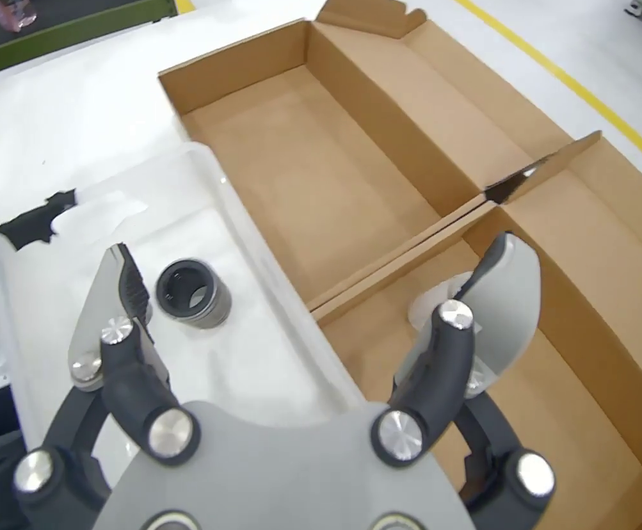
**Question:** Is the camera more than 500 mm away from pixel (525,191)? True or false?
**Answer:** false

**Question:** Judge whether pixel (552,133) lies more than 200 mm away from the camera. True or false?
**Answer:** true

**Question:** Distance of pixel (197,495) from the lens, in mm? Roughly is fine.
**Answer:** 54

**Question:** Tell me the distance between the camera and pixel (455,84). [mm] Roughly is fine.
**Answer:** 440

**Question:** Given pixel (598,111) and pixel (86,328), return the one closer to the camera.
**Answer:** pixel (86,328)

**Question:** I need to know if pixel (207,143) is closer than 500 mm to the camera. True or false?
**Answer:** true

